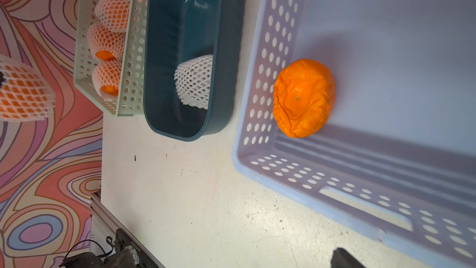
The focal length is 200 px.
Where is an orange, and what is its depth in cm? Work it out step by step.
Position in the image: (304, 93)
Edge pixels: (273, 97), (335, 99)
Apparent span = sqrt((335 - 273)**2 + (99 - 97)**2) = 62 px
Physical span ~ 6.2 cm
Depth = focal length * physical span / apparent span = 200 * 6.2 / 62 = 20.0 cm
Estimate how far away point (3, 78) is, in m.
0.266
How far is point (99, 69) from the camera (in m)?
0.456
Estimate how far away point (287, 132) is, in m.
0.224
